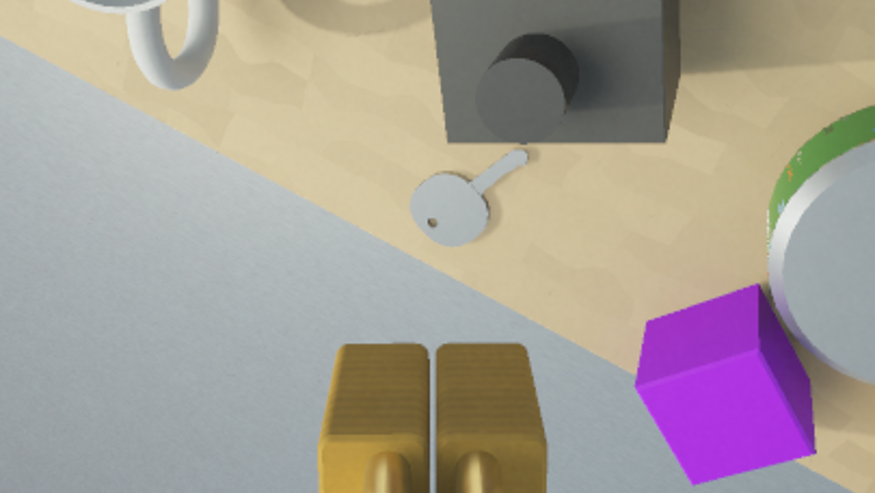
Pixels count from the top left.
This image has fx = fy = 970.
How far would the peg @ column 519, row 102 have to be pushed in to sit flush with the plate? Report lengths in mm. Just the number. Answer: 22
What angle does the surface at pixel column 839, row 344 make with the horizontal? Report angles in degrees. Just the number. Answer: 0
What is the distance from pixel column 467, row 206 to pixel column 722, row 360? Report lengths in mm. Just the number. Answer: 101
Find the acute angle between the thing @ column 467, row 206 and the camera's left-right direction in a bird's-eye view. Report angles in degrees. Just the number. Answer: 44
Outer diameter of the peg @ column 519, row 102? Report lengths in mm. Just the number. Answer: 23
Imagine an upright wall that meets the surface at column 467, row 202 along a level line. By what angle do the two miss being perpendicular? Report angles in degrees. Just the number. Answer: 1
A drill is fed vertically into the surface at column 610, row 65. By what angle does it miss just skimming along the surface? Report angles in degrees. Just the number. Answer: 90
